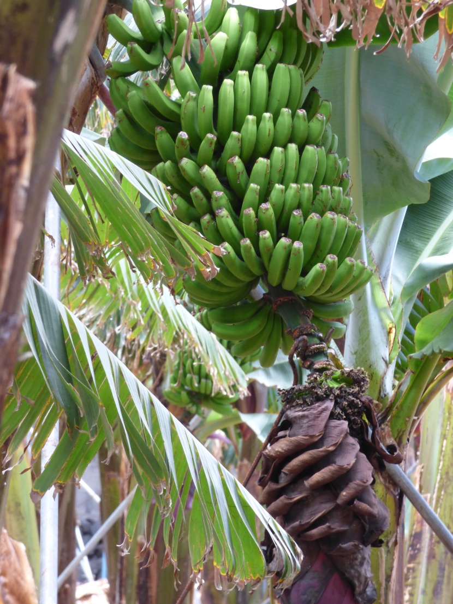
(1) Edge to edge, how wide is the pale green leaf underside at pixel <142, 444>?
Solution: 0.9 ft
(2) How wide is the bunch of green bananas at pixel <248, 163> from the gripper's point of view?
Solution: 1.3 ft
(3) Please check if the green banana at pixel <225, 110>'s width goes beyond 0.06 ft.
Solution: yes
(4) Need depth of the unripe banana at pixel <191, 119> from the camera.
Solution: 5.5 ft
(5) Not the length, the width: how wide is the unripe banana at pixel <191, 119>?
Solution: 0.1 ft
